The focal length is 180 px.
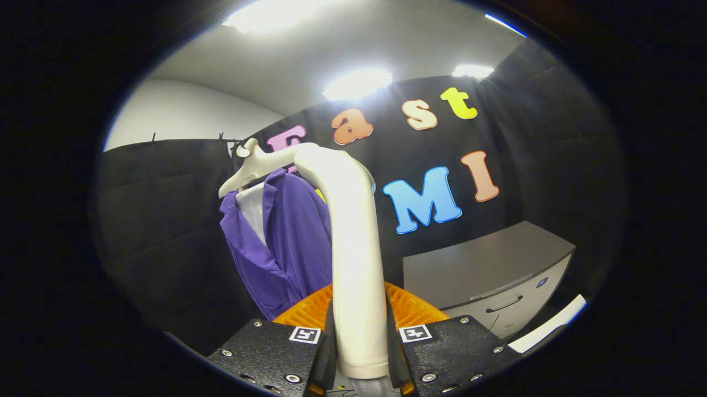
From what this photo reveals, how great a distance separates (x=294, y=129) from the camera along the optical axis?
3.058 feet

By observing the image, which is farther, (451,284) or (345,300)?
(451,284)

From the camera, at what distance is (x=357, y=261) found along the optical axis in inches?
4.12

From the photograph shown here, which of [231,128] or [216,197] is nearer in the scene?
[216,197]

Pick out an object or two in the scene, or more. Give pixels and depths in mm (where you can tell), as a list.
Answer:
- steamer [353,248]: 110 mm
- soft purple shirt [287,237]: 376 mm
- hanger [259,162]

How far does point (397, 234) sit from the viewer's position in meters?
0.901

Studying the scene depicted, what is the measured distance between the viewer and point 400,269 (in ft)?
2.979

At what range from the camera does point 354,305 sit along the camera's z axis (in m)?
0.087

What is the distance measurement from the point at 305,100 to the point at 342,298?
3.617 metres

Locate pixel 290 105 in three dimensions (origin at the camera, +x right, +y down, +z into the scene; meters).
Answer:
(-1.271, -2.142, 2.715)

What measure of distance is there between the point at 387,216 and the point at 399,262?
0.951 feet

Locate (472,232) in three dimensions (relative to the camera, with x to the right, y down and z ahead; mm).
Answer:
(609, 169, 827)

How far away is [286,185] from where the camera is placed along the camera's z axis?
380mm

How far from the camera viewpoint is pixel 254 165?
41.6cm

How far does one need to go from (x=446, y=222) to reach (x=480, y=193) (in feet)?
0.875

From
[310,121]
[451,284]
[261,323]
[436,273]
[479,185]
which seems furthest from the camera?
[310,121]

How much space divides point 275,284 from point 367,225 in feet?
1.372

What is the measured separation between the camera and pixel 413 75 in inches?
86.50
